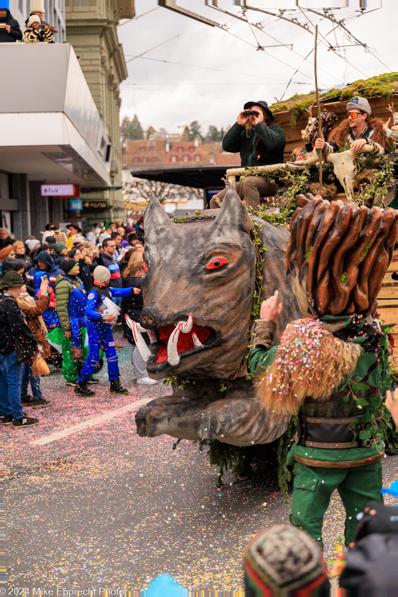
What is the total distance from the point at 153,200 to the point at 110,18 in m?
31.1

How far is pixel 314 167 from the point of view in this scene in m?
5.55

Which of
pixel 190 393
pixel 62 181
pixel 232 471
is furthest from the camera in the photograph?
pixel 62 181

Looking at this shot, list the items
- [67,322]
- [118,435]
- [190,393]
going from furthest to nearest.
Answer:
[67,322] > [118,435] > [190,393]

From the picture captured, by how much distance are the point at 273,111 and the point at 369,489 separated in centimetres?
451

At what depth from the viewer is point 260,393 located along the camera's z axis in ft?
9.41

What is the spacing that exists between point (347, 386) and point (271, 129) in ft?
11.1

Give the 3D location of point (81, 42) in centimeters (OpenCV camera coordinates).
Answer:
(-673, -1465, 3309)

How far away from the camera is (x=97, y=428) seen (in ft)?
21.8

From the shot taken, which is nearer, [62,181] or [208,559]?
[208,559]

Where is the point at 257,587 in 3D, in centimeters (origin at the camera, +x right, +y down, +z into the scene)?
(13, 62, 123)

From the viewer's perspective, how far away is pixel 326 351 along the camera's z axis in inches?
104

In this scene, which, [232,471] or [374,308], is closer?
[374,308]

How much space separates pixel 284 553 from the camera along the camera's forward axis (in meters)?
1.24

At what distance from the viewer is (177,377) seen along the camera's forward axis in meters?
4.20

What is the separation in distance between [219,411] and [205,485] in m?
1.54

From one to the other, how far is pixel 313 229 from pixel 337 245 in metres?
0.13

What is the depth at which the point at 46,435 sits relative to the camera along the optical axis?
21.2 feet

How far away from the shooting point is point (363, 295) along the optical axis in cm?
270

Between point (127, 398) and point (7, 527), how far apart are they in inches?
148

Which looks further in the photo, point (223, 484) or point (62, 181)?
point (62, 181)

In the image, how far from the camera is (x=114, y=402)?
308 inches

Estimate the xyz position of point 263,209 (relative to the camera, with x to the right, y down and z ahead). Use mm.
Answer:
(552, -759, 4941)
